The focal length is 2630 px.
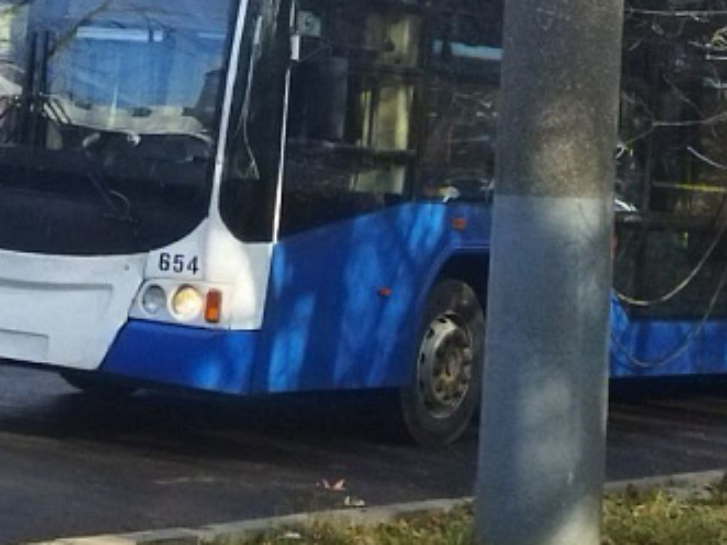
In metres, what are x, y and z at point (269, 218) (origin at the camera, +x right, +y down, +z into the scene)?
(-0.47, -0.27, 13.00)

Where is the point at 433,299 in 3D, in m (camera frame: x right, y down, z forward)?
(0.38, 0.15, 14.35)

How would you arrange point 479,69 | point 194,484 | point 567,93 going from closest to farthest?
1. point 567,93
2. point 194,484
3. point 479,69

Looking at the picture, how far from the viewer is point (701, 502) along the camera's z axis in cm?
1171

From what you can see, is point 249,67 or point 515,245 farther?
point 249,67

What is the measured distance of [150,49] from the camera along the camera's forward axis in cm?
1297

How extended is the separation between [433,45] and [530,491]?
5.28 m

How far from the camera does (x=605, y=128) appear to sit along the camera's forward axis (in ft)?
30.5

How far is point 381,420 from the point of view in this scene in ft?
50.8

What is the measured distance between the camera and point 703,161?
55.1 ft

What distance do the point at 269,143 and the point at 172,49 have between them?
2.19 feet

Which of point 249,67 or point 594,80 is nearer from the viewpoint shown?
point 594,80

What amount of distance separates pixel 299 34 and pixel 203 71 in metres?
0.58

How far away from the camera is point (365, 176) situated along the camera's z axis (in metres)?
13.7

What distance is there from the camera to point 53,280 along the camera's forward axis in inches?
508

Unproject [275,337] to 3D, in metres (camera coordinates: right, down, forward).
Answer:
(-0.43, 0.32, 13.02)

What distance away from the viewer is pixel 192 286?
1274 cm

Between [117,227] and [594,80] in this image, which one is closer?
[594,80]

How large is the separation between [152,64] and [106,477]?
2155mm

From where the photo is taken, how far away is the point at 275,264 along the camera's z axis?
13.0m

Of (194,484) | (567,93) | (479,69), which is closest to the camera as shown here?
(567,93)

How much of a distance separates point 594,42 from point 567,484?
1.55m

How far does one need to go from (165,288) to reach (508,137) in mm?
3819
